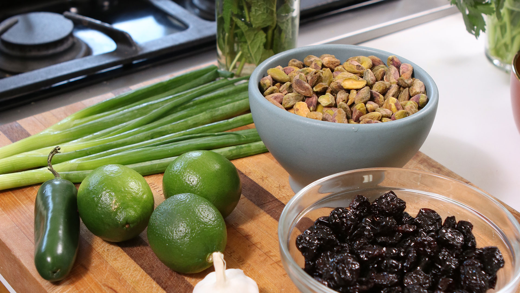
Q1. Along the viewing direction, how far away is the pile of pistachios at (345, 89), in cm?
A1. Estimated at 58.5 centimetres.

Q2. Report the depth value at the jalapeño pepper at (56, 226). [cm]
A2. Looks like 52.6 centimetres.

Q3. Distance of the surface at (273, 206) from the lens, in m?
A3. The camera is 0.602 metres from the surface at (273, 206).

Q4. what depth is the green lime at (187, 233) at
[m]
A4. Approximately 0.505 metres.

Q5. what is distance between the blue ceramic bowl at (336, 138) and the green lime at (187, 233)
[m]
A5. My estimate is 0.130 metres.

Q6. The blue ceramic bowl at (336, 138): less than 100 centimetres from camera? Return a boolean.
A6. true

